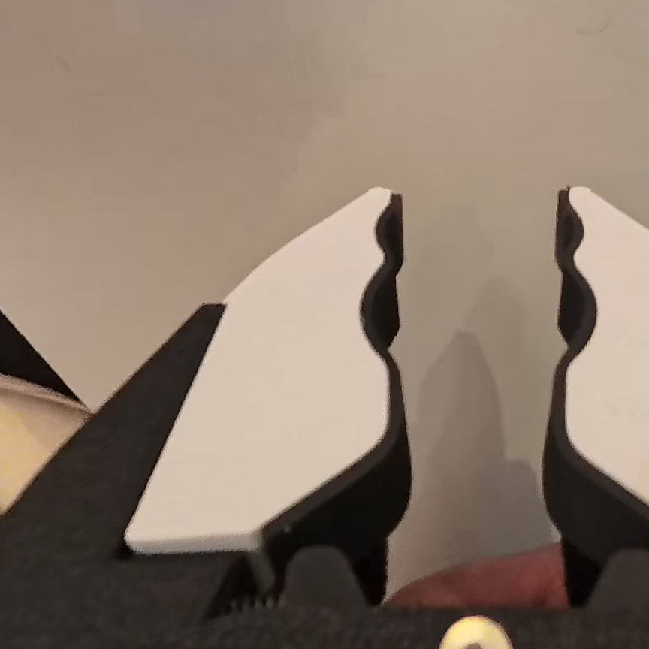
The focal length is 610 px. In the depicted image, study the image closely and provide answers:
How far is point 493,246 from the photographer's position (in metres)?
0.196

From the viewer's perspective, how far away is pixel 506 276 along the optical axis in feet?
0.626

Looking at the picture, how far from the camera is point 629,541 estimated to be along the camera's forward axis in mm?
65

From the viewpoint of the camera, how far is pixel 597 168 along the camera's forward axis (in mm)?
198

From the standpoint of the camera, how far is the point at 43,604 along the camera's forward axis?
69 mm

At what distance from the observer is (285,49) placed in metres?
0.250

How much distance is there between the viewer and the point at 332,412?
0.080 m

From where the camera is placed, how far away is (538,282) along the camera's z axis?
187 mm

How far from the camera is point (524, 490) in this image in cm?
16.6
